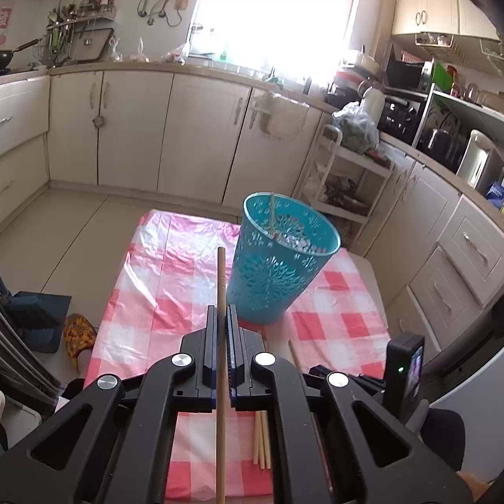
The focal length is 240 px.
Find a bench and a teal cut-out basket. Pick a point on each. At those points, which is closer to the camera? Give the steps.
Bench: pixel (157, 310), depth ≈ 32.8 cm
Teal cut-out basket: pixel (277, 271), depth ≈ 26.9 cm
Compare the depths: 26.9 < 32.8
Closer: teal cut-out basket
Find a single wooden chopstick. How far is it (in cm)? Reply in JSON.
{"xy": [221, 279], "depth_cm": 14.1}
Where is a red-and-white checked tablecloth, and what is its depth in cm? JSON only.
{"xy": [331, 322], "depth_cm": 37.7}
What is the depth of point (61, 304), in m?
0.71
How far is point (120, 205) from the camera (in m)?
1.25
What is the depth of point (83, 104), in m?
0.92
